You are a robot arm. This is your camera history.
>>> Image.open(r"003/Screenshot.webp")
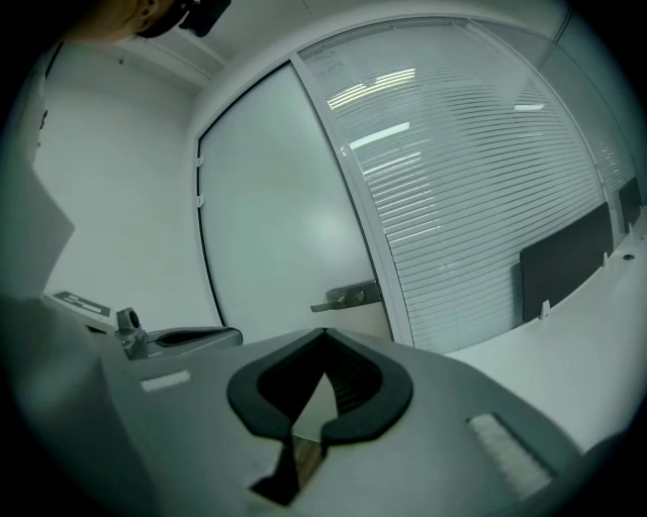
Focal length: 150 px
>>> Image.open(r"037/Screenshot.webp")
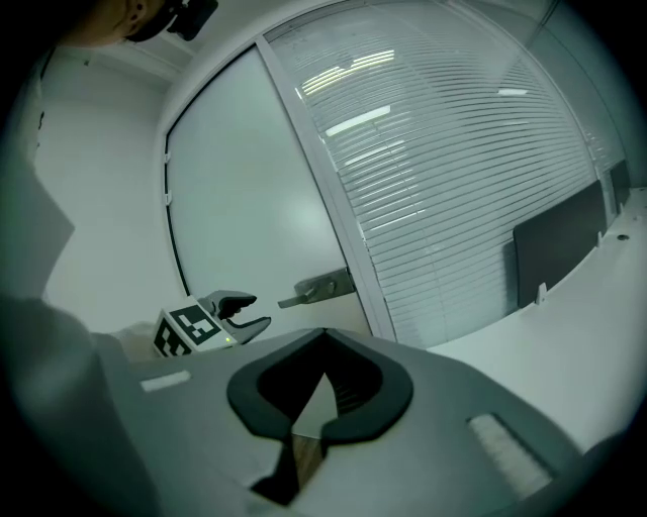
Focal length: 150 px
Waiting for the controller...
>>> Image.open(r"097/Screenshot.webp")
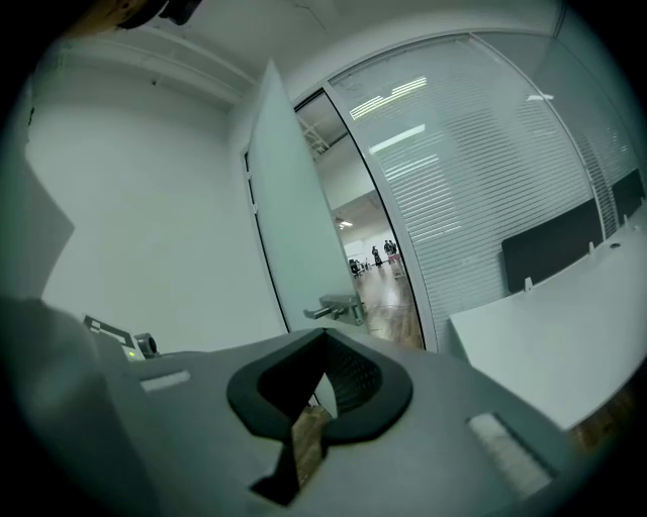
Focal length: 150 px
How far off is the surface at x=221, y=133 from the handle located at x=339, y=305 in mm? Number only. 2111
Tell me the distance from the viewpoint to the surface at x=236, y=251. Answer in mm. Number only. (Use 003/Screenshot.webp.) 661
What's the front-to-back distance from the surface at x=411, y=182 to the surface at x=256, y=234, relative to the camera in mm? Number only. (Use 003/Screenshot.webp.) 219
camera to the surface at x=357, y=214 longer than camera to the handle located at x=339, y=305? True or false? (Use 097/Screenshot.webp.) True.
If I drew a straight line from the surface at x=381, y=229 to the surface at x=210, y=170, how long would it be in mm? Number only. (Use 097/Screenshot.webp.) 2962
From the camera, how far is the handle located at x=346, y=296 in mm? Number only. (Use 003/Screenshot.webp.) 482
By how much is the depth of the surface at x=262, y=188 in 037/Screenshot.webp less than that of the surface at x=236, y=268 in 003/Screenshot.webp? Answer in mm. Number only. 221
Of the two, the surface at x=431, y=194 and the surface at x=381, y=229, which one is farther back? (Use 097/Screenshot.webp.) surface at x=381, y=229
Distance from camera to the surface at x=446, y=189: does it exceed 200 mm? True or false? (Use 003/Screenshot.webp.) True.
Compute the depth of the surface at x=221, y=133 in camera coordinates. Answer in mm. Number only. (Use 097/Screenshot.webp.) 1247
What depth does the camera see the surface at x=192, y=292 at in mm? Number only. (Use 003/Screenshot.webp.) 702
